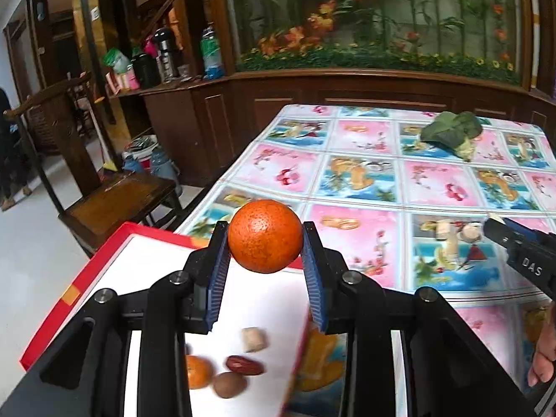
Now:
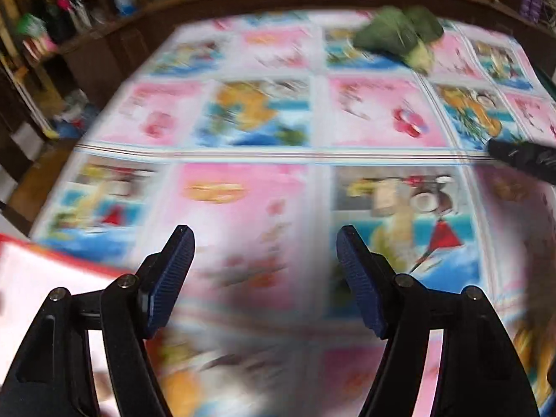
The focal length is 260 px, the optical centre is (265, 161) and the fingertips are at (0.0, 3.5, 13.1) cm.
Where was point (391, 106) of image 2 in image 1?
[445, 181]
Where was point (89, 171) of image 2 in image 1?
[232, 198]
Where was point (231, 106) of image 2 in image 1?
[342, 173]
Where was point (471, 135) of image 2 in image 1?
[495, 200]
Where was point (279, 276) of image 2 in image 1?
[384, 269]
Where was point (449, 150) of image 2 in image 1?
[480, 208]
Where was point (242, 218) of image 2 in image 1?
[359, 238]
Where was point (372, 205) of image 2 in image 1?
[435, 235]
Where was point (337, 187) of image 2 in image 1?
[414, 225]
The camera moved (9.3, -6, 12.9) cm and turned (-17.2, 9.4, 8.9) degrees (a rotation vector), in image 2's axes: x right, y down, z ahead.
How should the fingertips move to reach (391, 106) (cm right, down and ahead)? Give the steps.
Same point in image 1: (445, 181)
Lens distortion: too large to triangulate
Depth ≈ 26.6 cm
Right of the camera ≈ 14.4 cm
Down from the camera ≈ -6.3 cm
Offset = (right, down, depth) − fingertips = (14.4, -6.3, 26.6) − (0.0, 3.5, 13.1) = (14.4, -9.8, 13.5) cm
If I closed now, would that point be between the fingertips? no
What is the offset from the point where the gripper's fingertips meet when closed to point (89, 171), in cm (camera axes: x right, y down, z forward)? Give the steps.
Same point in image 1: (232, 198)
Lens distortion: too large to triangulate
Depth ≈ 25.7 cm
Right of the camera ≈ -20.9 cm
Down from the camera ≈ 1.2 cm
Offset = (right, down, depth) − fingertips = (-20.9, 1.2, 25.7) − (0.0, 3.5, 13.1) = (-20.9, -2.3, 12.6) cm
If I closed now, would that point be between the fingertips? no
